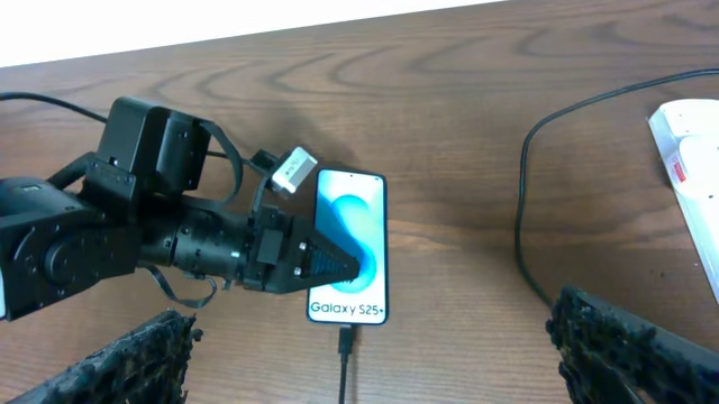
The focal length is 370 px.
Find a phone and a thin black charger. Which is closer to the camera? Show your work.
Phone: at (358, 219), depth ≈ 38.5 cm
Thin black charger: at (345, 343), depth ≈ 33.8 cm
Depths: 33.8 < 38.5
Closer: thin black charger
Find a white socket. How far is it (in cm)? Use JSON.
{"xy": [686, 134], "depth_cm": 33.5}
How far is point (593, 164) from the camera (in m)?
0.37
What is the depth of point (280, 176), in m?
0.32
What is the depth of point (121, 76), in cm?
59.5
